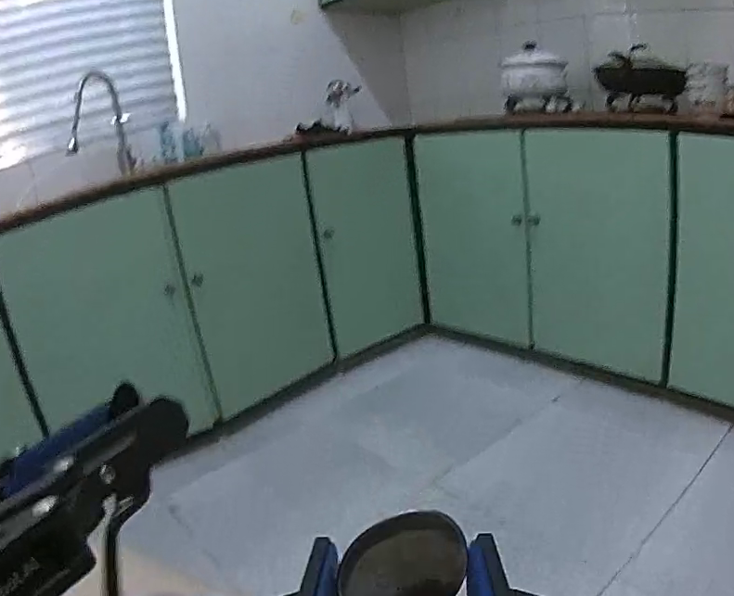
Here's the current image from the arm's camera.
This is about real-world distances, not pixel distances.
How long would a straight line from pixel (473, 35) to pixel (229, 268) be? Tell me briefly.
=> roughly 1.48m
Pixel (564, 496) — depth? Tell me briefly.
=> Roughly 1.12m from the viewpoint.
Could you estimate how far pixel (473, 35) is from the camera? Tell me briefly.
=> About 2.23m from the camera.
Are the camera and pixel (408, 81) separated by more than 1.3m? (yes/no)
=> Yes.
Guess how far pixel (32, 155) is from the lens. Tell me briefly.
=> Around 1.63m.
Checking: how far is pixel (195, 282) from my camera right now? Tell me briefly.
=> Maybe 1.49m.
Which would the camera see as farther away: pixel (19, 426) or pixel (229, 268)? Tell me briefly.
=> Pixel (229, 268).
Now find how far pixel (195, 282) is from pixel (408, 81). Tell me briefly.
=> Roughly 1.62m in a straight line.
